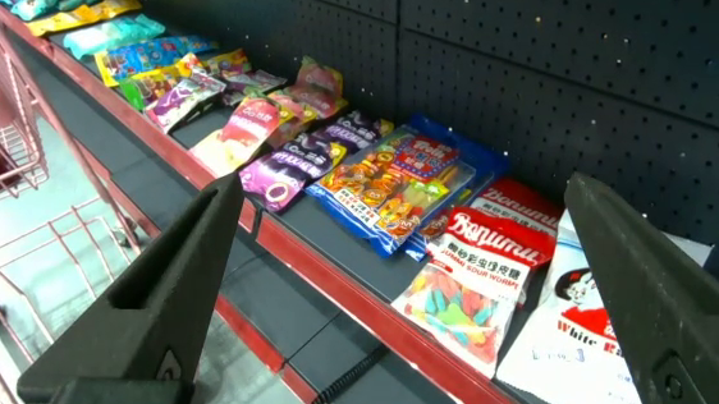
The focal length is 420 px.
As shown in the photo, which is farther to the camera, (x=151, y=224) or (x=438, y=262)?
(x=151, y=224)

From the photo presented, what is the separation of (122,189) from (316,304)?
2.384ft

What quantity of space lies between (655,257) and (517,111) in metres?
0.516

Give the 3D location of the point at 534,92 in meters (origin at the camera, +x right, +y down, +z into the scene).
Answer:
(0.225, -0.140, 0.535)

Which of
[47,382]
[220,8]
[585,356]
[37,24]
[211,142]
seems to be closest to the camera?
[47,382]

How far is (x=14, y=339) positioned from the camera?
1.011 metres

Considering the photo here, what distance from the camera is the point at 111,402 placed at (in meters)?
0.064

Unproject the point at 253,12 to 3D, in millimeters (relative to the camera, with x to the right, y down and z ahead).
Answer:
(-211, -384, 861)

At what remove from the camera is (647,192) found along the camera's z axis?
50.3 centimetres

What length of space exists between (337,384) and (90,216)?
94.2cm

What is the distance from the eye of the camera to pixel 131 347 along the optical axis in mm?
72

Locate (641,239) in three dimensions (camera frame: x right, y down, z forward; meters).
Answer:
(0.066, 0.009, 0.096)

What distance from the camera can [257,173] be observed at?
0.633 metres

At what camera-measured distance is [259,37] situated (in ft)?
2.936

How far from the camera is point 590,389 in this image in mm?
387

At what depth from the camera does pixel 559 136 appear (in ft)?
1.779

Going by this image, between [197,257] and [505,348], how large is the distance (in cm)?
40.7

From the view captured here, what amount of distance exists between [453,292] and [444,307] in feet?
0.065

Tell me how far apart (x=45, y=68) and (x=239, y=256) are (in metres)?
1.423

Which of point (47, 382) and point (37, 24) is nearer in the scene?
point (47, 382)

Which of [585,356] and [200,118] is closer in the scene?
[585,356]

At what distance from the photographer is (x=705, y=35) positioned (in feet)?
1.279

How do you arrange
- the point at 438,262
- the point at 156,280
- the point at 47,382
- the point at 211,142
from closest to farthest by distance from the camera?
the point at 47,382
the point at 156,280
the point at 438,262
the point at 211,142
